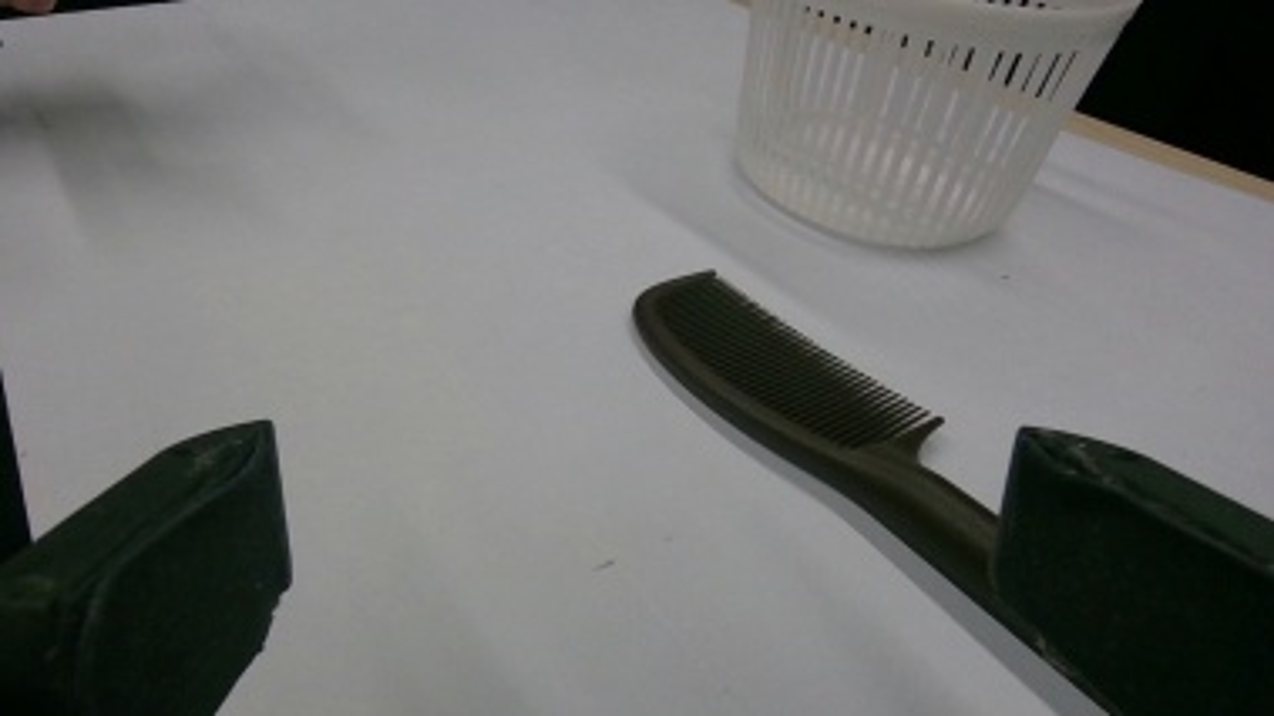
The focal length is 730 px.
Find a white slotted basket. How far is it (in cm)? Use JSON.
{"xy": [905, 92], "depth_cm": 25.6}
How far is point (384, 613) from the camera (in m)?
0.176
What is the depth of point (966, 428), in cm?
22.7
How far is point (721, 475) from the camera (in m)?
0.211
